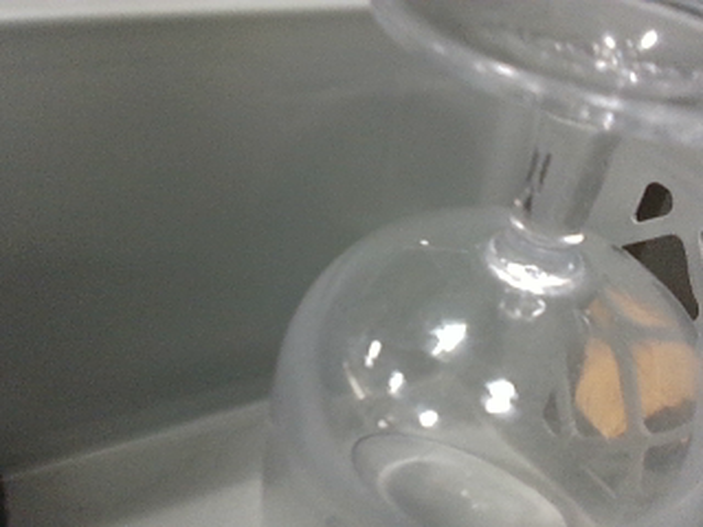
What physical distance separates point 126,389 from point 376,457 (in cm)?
9.3

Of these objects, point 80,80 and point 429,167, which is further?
point 429,167

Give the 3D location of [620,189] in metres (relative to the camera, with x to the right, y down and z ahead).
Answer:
(0.061, -0.017, 0.159)

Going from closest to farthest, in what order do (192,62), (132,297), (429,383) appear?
(429,383), (192,62), (132,297)

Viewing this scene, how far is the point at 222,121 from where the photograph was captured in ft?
0.497

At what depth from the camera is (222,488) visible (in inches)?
7.07

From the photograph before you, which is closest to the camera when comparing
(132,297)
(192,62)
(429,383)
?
(429,383)

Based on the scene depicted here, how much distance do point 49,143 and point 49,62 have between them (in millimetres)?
17

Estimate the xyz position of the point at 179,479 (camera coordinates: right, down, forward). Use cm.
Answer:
(-4.9, 5.8, 18.0)

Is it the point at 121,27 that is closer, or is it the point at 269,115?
the point at 121,27

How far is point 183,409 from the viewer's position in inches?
7.56

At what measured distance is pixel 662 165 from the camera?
0.149 meters

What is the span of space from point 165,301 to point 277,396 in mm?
57

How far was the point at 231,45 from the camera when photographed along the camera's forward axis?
14.3 cm

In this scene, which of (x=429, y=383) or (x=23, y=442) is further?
(x=23, y=442)

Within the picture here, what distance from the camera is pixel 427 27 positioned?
16.2 cm

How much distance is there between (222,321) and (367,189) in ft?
0.174

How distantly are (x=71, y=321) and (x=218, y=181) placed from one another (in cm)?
4.9

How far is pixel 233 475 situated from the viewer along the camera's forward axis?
7.20 inches

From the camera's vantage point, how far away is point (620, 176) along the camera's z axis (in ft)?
0.521

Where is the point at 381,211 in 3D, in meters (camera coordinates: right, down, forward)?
(0.005, -0.014, 0.185)

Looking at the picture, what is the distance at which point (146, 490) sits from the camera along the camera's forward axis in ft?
0.579

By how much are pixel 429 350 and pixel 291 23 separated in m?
0.078
